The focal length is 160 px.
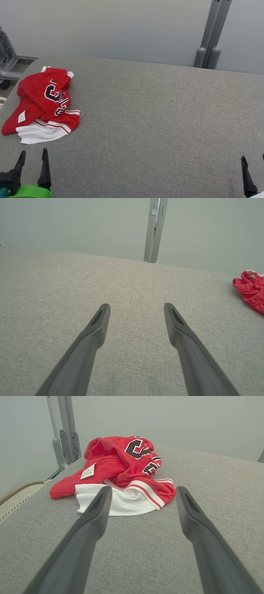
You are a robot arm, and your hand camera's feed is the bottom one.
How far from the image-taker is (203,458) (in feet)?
1.38

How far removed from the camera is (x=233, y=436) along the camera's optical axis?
681mm

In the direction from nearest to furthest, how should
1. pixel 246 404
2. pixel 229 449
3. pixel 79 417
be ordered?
pixel 246 404 → pixel 229 449 → pixel 79 417

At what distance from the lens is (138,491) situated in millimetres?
243

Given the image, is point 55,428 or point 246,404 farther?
point 55,428

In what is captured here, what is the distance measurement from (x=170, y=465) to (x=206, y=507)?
0.468 ft

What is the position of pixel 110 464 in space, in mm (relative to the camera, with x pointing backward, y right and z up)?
(-271, -35, 52)

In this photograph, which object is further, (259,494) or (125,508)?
(259,494)

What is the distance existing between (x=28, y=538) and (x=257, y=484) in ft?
1.41

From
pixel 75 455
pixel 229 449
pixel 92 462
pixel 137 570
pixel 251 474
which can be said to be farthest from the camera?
pixel 75 455

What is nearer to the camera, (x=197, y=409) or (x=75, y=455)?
(x=197, y=409)

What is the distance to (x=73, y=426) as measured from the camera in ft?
2.87

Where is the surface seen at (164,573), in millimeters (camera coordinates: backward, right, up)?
(-196, 40, -94)

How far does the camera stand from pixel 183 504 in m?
0.09

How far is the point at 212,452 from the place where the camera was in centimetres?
74.8

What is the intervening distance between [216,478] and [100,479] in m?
0.25

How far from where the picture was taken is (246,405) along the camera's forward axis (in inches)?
23.54

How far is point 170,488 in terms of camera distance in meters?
0.28

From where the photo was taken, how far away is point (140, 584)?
189 mm

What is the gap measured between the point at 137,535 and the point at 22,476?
63.7 centimetres

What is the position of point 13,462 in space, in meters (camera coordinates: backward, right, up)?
(-0.596, -0.443, 0.121)

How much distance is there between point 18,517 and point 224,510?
1.107 ft

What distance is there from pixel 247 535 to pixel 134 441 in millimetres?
255
